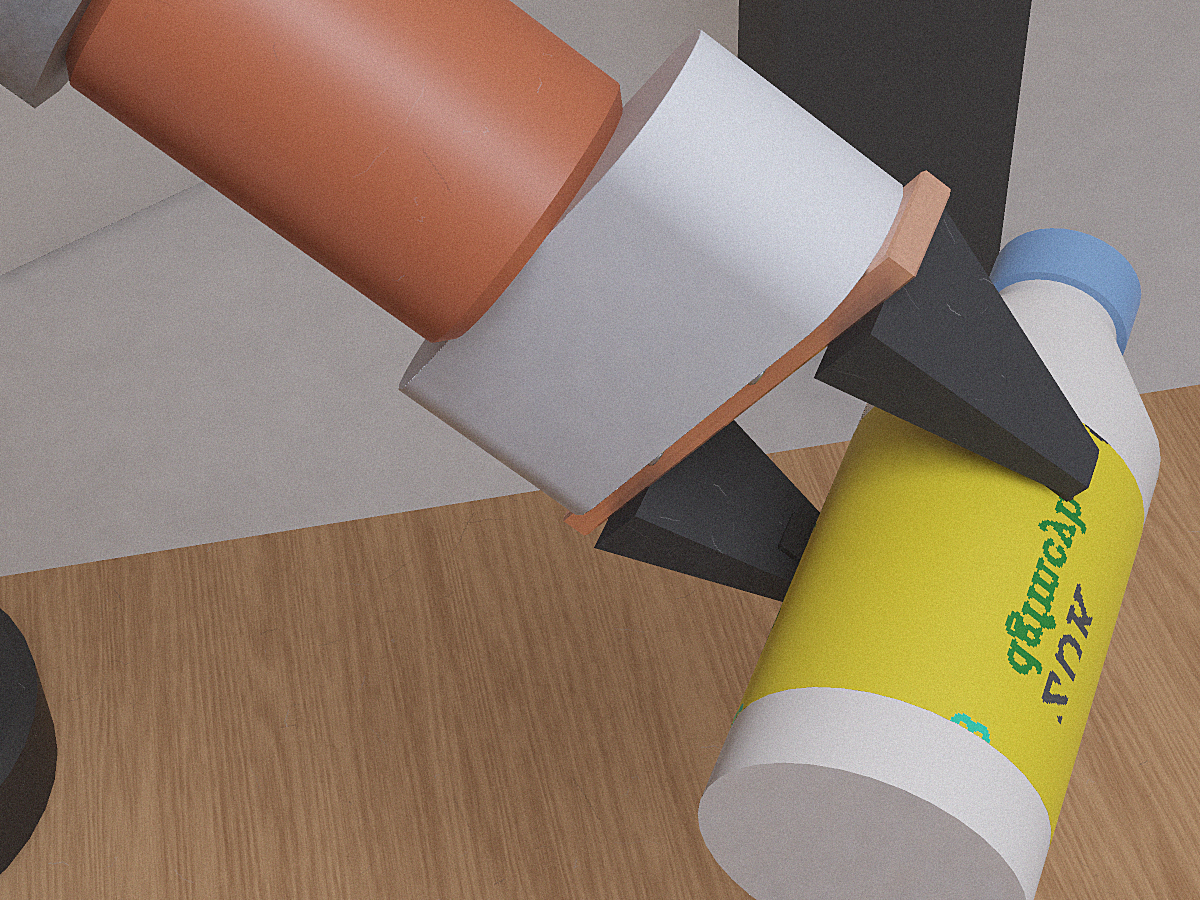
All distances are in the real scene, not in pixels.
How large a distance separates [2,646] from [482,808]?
139mm

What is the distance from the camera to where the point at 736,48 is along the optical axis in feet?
7.142

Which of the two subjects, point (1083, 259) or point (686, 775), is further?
point (686, 775)

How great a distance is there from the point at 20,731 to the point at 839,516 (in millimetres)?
282

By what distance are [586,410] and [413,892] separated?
0.229 meters

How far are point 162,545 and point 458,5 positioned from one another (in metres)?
1.371

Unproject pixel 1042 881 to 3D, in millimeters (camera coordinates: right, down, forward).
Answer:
(117, 114, 554)

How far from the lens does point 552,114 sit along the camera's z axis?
33.9 centimetres

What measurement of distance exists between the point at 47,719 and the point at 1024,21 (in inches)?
48.62

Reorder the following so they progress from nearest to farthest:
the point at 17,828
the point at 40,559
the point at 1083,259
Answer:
1. the point at 1083,259
2. the point at 17,828
3. the point at 40,559

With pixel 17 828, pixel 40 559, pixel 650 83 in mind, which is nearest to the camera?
pixel 650 83

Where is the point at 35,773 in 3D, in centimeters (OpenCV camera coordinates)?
(-15.2, 8.7, 56.6)

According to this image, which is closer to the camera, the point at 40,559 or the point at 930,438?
the point at 930,438

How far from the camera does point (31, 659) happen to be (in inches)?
22.80

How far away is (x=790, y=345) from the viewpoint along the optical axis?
33.8cm

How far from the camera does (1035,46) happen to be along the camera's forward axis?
2.164m

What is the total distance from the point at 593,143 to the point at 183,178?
1722 millimetres

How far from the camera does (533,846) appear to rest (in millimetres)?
567

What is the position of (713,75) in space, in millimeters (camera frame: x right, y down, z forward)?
(18, -58, 326)

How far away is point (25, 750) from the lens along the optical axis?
0.558m

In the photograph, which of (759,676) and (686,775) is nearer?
(759,676)

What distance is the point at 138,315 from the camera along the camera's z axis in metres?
1.878

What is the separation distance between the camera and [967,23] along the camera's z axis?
1631 mm
